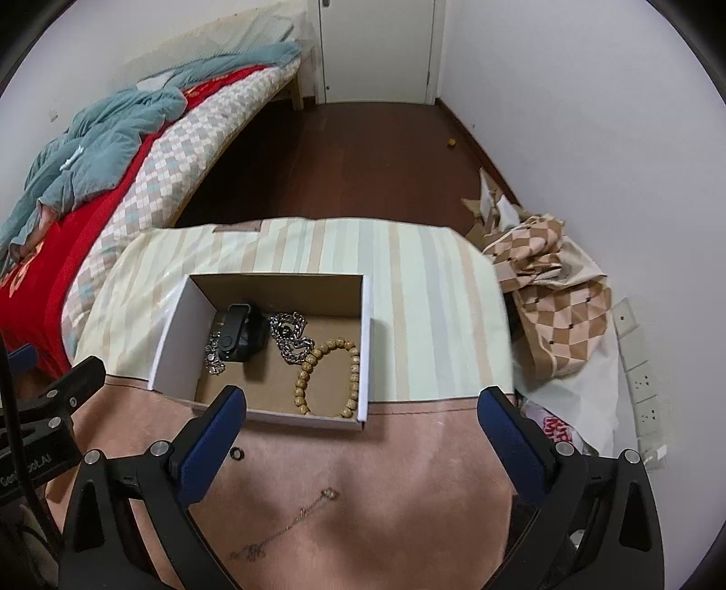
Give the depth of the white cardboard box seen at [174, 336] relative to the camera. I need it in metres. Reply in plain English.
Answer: From the lens, the white cardboard box seen at [174, 336] is about 0.215 metres away.
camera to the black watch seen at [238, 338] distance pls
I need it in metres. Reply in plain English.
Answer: The range from the camera to the black watch seen at [238, 338] is 0.224 metres.
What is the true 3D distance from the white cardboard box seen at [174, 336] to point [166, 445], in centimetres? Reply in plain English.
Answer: The segment joining the white cardboard box seen at [174, 336] and point [166, 445] has a length of 19.2 centimetres.
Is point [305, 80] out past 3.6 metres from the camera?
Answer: no
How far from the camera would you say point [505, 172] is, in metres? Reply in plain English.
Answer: The estimated depth of point [505, 172] from the camera is 1.059 metres.
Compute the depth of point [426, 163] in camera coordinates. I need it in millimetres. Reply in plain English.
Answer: In this image, the depth of point [426, 163] is roughly 1258 millimetres.
